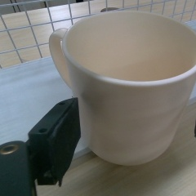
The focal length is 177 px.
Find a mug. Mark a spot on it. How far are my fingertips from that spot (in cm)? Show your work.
Where the fingertips would meet: pixel (137, 108), depth ~ 11.2 cm
Mug: pixel (127, 87), depth ~ 6.9 cm
Ahead = object depth - fingertip depth = 6.9 - 11.2 = -4.3 cm
Right of the fingertips ~ -0.8 cm
Down from the fingertips ~ -1.1 cm
Distance = sqrt(ahead**2 + right**2 + down**2) = sqrt((-4.3)**2 + (-0.8)**2 + (-1.1)**2) = 4.5 cm
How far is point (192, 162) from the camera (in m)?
0.163
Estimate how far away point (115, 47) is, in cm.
14.1
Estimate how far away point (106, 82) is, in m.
0.070
